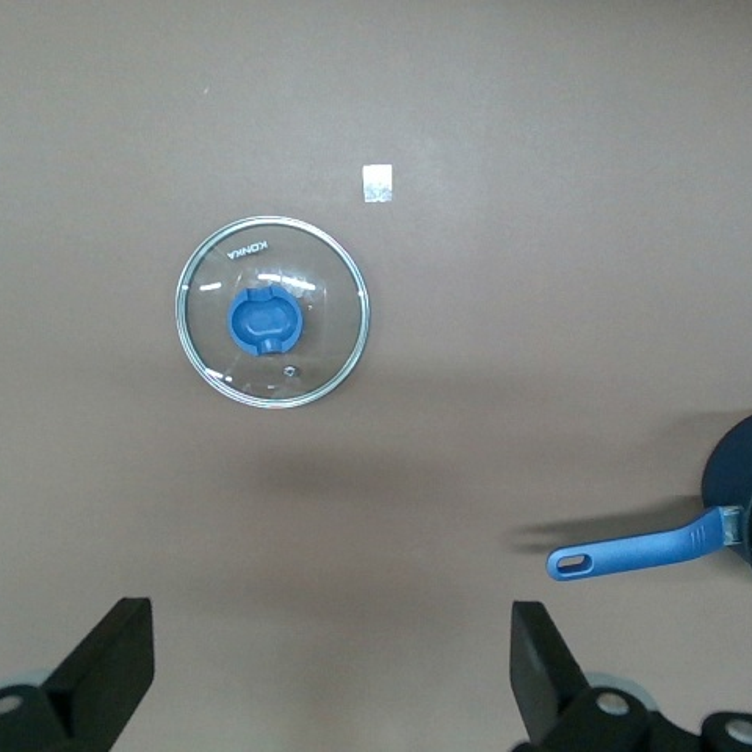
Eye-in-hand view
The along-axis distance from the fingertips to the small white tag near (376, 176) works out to 37.9 cm.
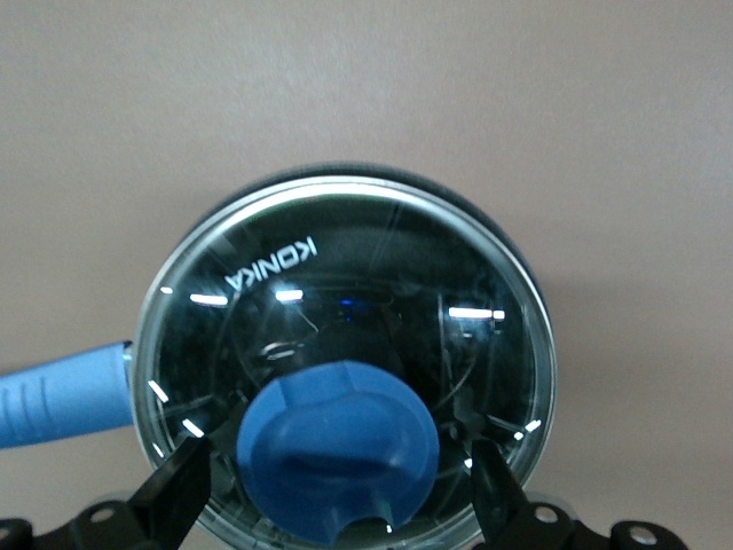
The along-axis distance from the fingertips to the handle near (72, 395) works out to 2.5 cm.
